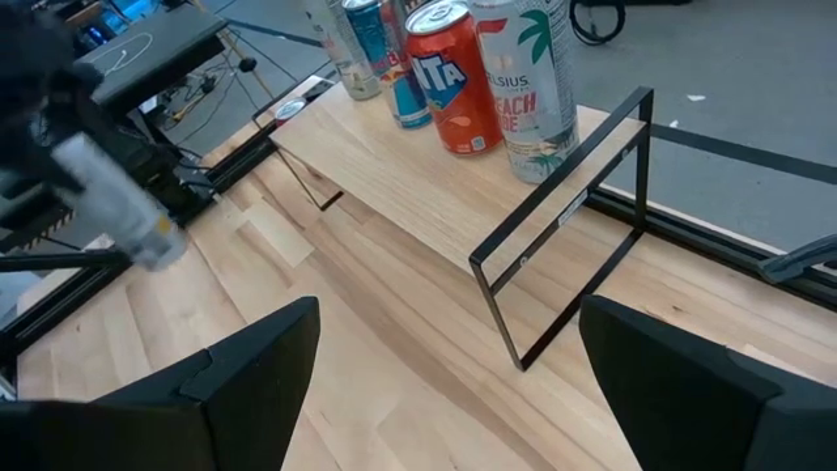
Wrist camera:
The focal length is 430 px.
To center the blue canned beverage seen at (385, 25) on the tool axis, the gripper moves 3.7 centimeters left and 10.0 centimeters up.
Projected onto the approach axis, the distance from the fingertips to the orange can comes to 24.6 centimeters.
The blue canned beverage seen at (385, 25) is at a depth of 37.3 centimeters.
